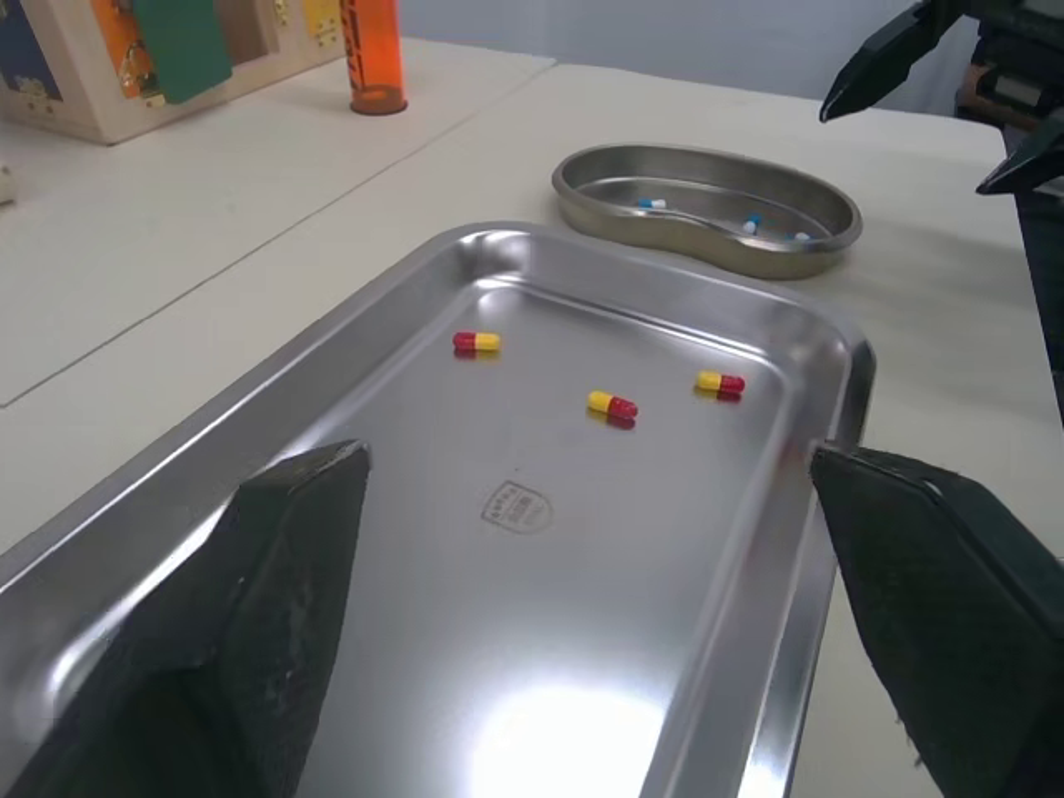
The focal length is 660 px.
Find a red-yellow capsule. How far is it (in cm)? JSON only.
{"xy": [604, 403], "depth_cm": 26.3}
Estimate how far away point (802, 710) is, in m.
0.15
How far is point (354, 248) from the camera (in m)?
0.36
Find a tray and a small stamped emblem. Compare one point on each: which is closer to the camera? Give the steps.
Tray: pixel (710, 190), depth ≈ 42.7 cm
Small stamped emblem: pixel (516, 507), depth ≈ 22.9 cm
Comparison: 22.9 < 42.7
Closer: small stamped emblem
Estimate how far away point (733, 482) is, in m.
0.24
